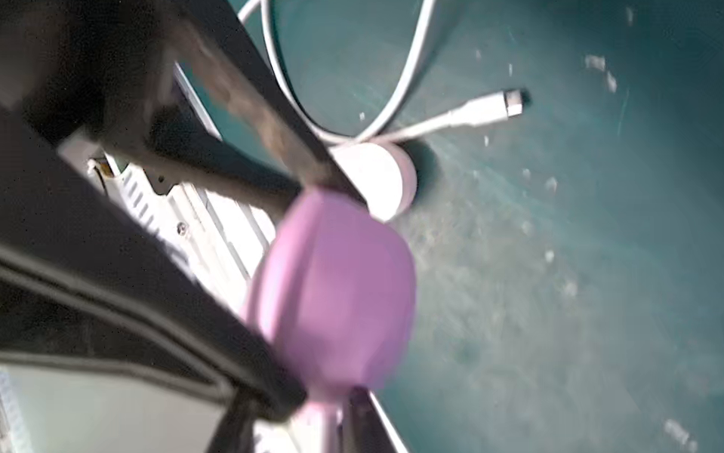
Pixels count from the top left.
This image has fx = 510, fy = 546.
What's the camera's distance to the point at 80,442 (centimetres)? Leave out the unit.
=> 51.0
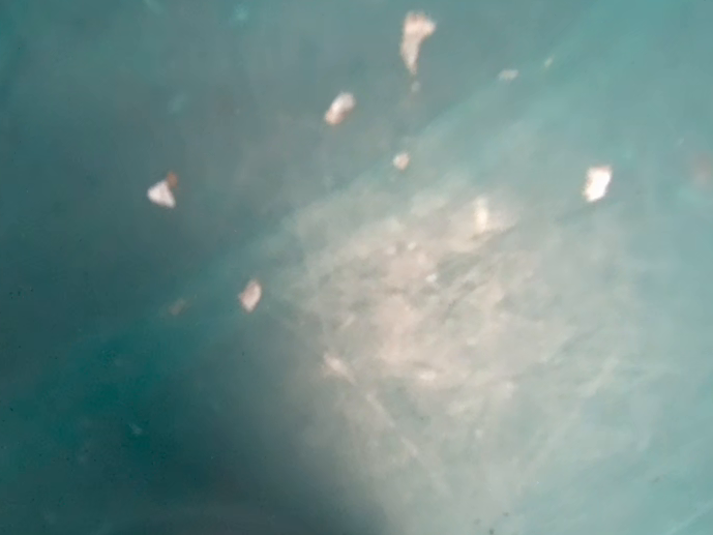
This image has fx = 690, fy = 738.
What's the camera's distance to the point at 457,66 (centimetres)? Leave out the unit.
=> 8.7
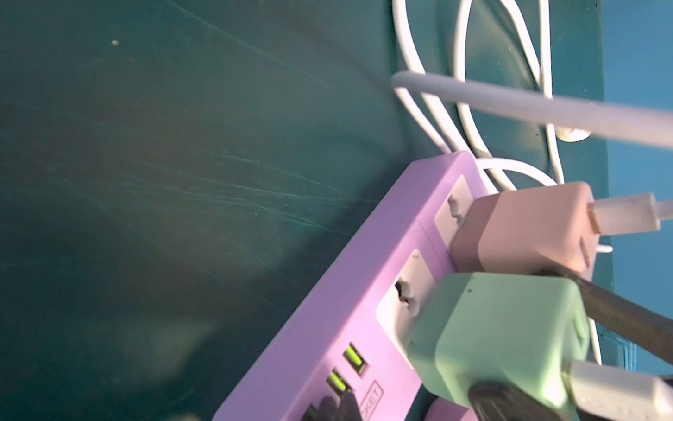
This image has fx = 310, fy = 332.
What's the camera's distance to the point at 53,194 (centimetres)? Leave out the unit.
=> 8.0
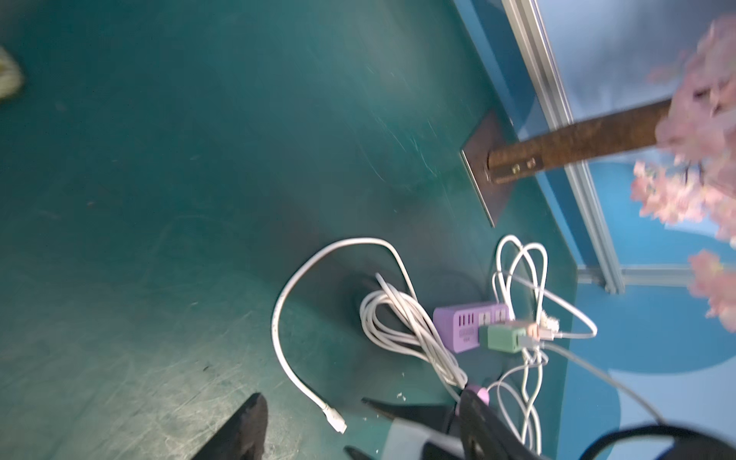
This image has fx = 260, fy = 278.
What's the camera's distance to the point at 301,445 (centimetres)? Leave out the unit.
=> 22.2
